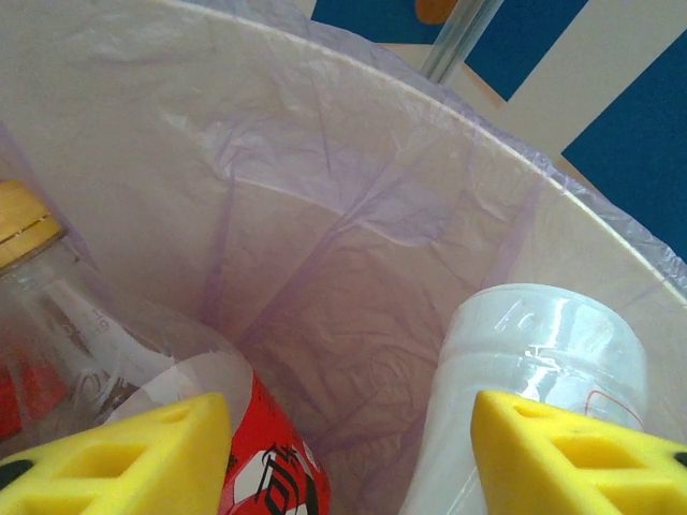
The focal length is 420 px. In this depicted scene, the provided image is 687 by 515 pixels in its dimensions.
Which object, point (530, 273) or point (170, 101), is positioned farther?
point (530, 273)

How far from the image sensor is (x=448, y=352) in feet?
0.409

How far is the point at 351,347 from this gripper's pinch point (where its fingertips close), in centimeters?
10.3

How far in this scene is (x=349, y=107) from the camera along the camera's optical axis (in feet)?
0.420

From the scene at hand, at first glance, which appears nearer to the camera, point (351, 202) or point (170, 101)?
point (170, 101)

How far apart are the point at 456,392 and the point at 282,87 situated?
100 millimetres

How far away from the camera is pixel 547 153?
1.970ft

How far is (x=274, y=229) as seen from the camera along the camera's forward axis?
15.7cm

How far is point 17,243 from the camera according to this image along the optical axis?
0.110 metres

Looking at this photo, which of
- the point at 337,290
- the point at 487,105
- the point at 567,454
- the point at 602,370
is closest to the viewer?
the point at 567,454

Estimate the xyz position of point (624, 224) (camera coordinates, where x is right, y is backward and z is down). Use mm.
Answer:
(83, -124, -10)

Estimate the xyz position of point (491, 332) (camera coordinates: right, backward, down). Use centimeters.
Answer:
(4.1, -11.7, 2.1)

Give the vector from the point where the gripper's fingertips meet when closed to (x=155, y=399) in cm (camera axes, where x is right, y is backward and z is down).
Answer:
(-5.6, -2.7, 0.6)

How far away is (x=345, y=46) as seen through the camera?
4.75 inches

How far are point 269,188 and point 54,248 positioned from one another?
0.066 m

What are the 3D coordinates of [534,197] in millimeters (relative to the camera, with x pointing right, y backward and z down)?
(59, -130, -18)

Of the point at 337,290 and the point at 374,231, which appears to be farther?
the point at 337,290

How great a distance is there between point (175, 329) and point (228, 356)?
0.020m

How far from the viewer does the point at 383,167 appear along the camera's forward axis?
0.139 m

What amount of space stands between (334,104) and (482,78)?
598 millimetres

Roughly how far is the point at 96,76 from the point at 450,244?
0.117 meters

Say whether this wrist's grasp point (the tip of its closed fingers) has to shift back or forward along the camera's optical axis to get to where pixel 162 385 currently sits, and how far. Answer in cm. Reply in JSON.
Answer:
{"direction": "forward", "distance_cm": 2.9}

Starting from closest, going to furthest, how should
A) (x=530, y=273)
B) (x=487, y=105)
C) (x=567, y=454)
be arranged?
(x=567, y=454)
(x=530, y=273)
(x=487, y=105)

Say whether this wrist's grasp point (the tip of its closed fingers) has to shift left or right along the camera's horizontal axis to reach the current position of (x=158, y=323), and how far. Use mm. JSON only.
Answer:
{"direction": "left", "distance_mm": 62}

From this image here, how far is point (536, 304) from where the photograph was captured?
11.6cm

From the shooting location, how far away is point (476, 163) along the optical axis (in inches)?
5.19

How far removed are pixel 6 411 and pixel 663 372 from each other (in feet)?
0.591
